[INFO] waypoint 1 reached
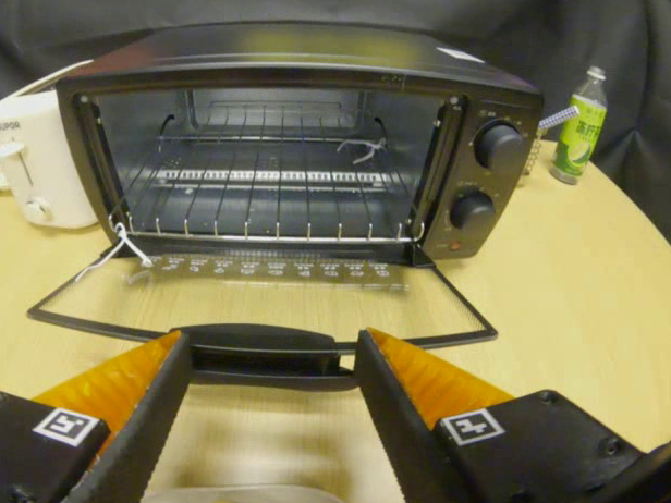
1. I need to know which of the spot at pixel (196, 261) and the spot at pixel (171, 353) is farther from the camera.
the spot at pixel (196, 261)
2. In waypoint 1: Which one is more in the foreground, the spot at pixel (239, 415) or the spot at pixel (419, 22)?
the spot at pixel (239, 415)
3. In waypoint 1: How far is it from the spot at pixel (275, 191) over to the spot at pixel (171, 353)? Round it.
22 centimeters
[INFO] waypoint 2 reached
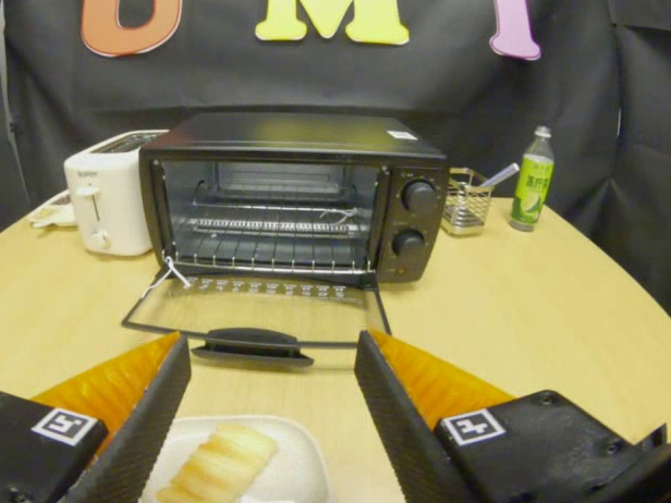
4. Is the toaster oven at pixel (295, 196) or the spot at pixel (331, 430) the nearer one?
the spot at pixel (331, 430)
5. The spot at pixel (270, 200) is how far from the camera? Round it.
53 centimeters
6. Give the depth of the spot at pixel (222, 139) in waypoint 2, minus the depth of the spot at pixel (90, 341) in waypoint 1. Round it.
12 centimeters
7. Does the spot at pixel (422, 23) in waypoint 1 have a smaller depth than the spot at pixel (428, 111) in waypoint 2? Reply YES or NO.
YES
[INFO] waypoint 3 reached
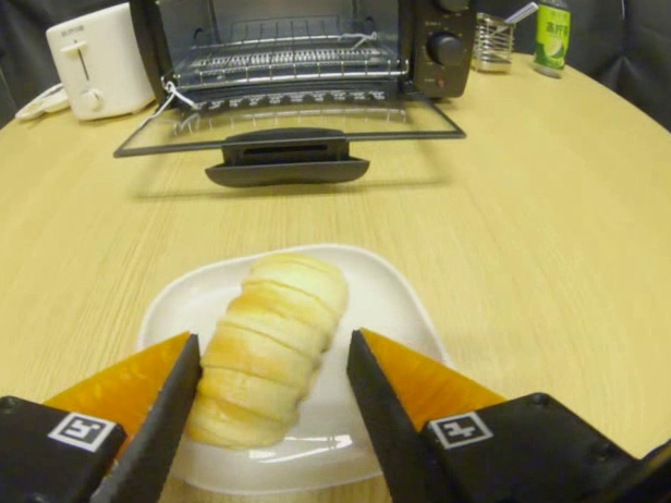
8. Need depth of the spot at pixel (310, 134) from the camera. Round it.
21 centimeters
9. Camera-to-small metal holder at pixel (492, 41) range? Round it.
38 centimeters
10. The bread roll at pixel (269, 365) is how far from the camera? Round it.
13 centimeters
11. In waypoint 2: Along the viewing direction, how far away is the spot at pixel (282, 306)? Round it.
38 centimeters
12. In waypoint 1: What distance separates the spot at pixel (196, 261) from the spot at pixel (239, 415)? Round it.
15 centimeters
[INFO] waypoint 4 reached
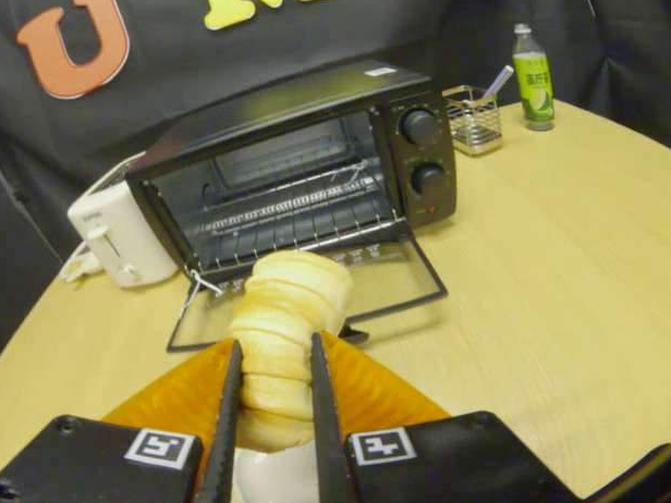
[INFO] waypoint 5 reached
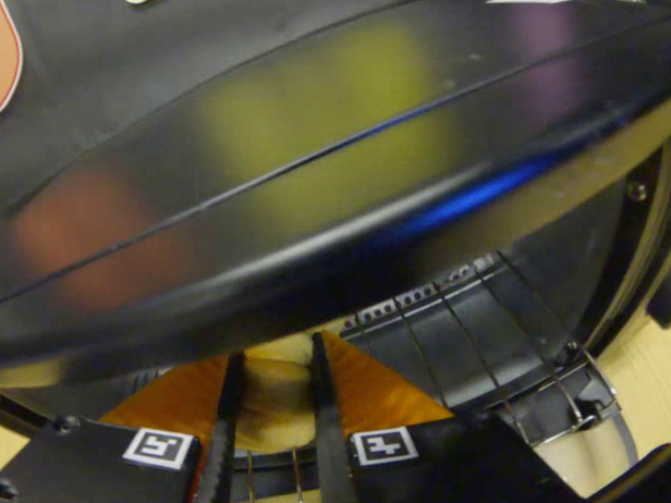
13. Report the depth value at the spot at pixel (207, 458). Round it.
7 centimeters
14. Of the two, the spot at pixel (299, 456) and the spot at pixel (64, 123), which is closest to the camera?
the spot at pixel (299, 456)
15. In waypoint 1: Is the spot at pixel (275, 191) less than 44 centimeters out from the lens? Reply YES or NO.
YES
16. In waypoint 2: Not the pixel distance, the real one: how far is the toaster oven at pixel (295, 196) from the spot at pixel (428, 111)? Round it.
41 centimeters
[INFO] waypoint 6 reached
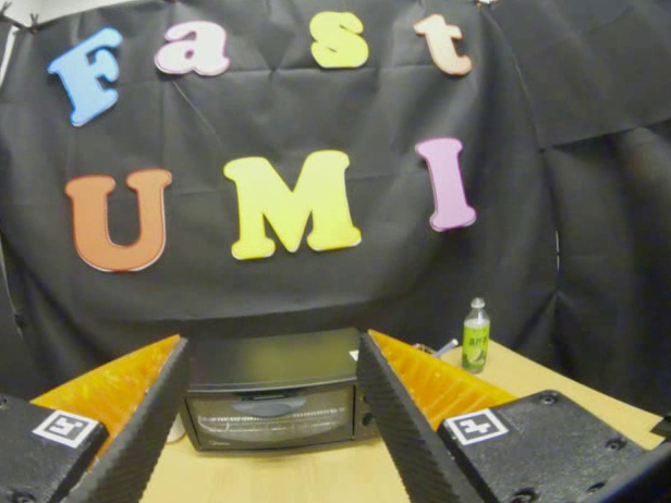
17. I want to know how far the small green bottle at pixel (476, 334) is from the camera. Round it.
71 centimeters
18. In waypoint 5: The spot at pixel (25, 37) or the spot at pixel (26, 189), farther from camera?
the spot at pixel (26, 189)
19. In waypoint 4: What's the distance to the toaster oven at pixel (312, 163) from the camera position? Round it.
52 centimeters
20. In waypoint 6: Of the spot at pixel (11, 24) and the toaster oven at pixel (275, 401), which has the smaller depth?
the toaster oven at pixel (275, 401)
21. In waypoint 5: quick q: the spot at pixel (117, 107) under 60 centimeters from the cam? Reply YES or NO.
YES
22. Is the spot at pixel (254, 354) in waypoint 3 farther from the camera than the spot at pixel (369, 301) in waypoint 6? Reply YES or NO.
NO
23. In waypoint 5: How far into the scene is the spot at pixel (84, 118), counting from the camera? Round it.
35 centimeters
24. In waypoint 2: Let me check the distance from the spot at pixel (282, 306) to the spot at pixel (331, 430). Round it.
17 centimeters
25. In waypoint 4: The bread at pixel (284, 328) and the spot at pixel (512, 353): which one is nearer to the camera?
the bread at pixel (284, 328)
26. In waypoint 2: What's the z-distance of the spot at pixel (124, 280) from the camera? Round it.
39 centimeters
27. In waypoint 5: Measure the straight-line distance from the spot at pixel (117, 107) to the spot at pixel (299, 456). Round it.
47 centimeters
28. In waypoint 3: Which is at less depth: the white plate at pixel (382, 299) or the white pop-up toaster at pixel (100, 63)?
the white plate
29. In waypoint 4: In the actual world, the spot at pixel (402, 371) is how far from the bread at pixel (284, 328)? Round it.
16 centimeters
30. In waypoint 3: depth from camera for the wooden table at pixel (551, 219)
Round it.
22 centimeters
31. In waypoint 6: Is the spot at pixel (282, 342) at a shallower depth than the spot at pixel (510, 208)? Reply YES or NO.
YES
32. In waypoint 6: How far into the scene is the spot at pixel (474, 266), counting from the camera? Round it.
103 centimeters
